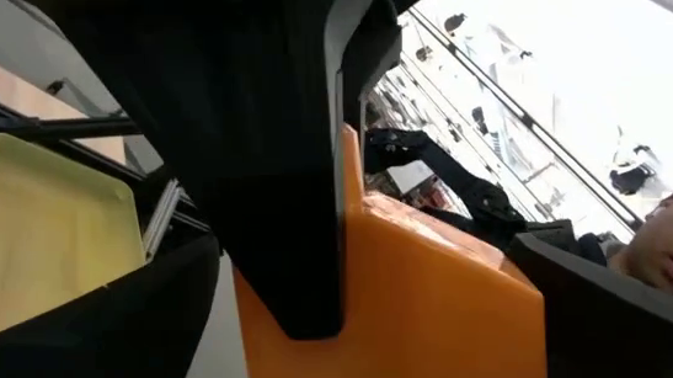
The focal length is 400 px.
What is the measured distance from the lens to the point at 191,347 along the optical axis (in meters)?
0.090

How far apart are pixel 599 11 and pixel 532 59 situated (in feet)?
2.592

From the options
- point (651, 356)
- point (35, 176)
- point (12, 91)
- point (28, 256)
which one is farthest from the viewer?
point (12, 91)

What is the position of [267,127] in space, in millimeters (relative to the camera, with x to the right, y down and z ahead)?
(-11, -10, 66)

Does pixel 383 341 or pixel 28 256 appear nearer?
pixel 383 341

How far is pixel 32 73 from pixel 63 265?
5.710 feet

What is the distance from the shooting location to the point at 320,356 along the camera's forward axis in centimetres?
8.5

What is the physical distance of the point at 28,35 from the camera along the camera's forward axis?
75.03 inches

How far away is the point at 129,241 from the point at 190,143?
0.521 meters

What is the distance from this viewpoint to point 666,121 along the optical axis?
10.273 ft

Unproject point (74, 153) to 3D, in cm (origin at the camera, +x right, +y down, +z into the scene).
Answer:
(-38.5, -5.2, 56.9)

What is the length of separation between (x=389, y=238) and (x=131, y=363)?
0.052 m

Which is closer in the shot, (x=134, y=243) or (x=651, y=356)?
(x=651, y=356)

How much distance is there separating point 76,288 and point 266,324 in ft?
1.630

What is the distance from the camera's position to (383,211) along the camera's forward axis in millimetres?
85

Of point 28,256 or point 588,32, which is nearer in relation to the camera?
point 28,256

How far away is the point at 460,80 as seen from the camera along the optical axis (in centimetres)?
412.4

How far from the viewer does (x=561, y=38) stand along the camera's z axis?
137.76 inches

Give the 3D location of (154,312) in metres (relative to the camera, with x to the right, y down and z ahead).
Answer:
(-0.034, 0.023, 0.074)

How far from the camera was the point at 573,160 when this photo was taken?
3691 mm

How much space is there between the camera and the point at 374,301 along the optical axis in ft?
0.268

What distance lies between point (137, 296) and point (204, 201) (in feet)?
0.068

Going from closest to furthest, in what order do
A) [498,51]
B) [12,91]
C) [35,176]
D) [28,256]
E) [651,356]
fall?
[651,356] < [28,256] < [35,176] < [12,91] < [498,51]
